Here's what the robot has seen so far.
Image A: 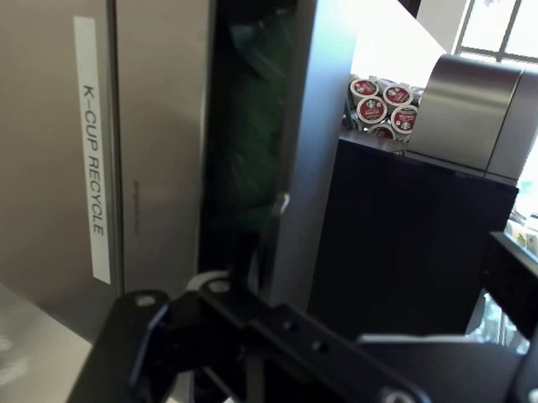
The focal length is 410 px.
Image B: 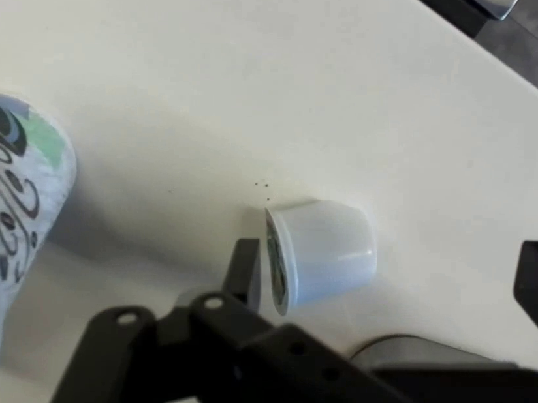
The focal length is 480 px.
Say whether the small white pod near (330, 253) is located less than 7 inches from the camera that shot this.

Nope

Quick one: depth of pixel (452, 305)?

Roughly 10.6 inches

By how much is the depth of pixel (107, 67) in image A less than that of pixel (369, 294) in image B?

4.0 inches

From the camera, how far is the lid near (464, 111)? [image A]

Roughly 17.2 inches

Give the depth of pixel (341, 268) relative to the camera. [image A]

Roughly 18.4 inches

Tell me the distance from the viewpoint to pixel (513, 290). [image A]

Roughly 5.2 inches

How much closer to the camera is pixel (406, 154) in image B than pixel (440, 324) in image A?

7.0 inches

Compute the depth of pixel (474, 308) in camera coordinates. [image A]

Roughly 15.4 inches

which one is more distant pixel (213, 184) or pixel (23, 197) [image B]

Pixel (213, 184)

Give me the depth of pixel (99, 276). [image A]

Roughly 8.1 inches

